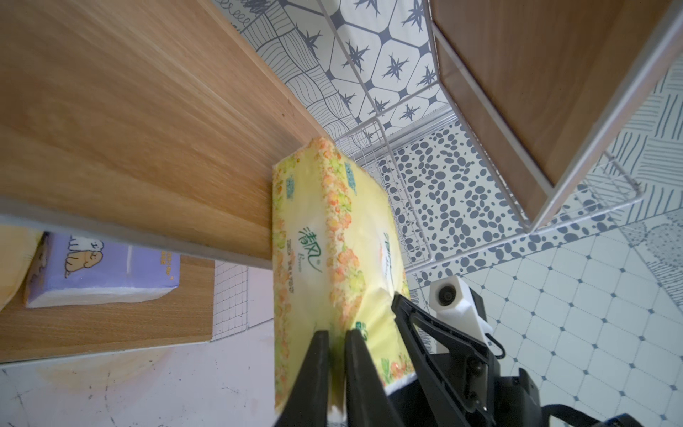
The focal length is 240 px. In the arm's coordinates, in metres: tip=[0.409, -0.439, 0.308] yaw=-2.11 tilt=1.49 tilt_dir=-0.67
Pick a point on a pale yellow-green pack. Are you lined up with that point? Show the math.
Pale yellow-green pack: at (338, 263)
Going straight down, the gripper lands at: (290, 359)
Gap right in the image ≈ -0.015 m, after correcting for the viewing angle (in raw pixels, the point is right of the landing spot)
Gap up in the image ≈ 0.023 m
Image right, in the arm's axes = (cos(yaw), sin(yaw)) = (cos(-2.11), sin(-2.11)) = (-0.513, -0.858)
Image up, in the arm's axes = (-sin(yaw), cos(yaw)) = (0.858, -0.513)
Move = gap right × image right + gap up × image up = -0.015 × (-0.513, -0.858) + 0.023 × (0.858, -0.513) = (0.027, 0.001) m
New position = tip + move = (0.409, -0.439) + (0.027, 0.001) = (0.436, -0.438) m
Length of the move = √(0.027² + 0.001²) = 0.027 m
Lined up (within 0.02 m)? 0.027 ≥ 0.02, so no
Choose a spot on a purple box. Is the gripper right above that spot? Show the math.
Purple box: at (81, 270)
Going straight down, the gripper lands at: (290, 359)
Gap right in the image ≈ -0.062 m
Gap up in the image ≈ 0.084 m
Image right, in the arm's axes = (cos(yaw), sin(yaw)) = (cos(-2.11), sin(-2.11)) = (-0.513, -0.858)
Image up, in the arm's axes = (-sin(yaw), cos(yaw)) = (0.858, -0.513)
Move = gap right × image right + gap up × image up = -0.062 × (-0.513, -0.858) + 0.084 × (0.858, -0.513) = (0.104, 0.010) m
New position = tip + move = (0.409, -0.439) + (0.104, 0.010) = (0.513, -0.429) m
Length of the move = √(0.104² + 0.010²) = 0.104 m
Lined up (within 0.02 m)? 0.104 ≥ 0.02, so no
